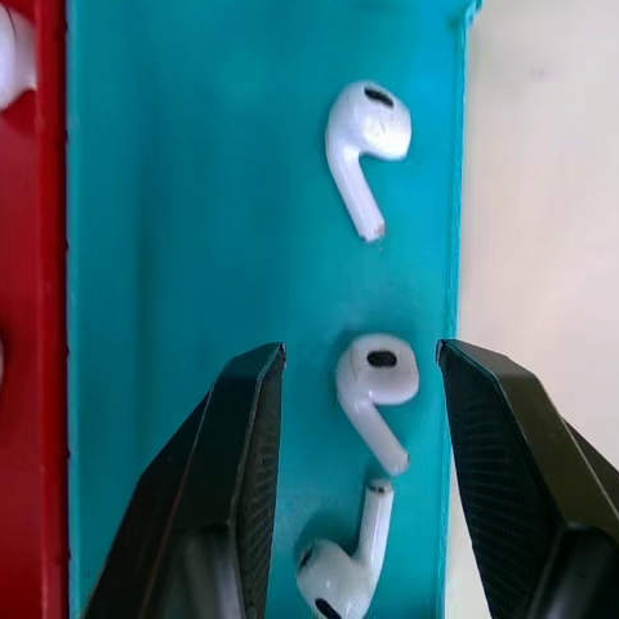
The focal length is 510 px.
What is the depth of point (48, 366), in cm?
8.9
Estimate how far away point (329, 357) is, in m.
0.124
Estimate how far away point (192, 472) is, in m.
0.061
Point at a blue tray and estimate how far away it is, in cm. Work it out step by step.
Pixel: (216, 245)
Edge pixels: (68, 308), (455, 308)
Span in the image = 455 − 68 = 387 px
Real span ≈ 8.7 cm
Distance from the camera = focal length × real span / span in the image = 510 × 8.7 / 387 = 11.5 cm
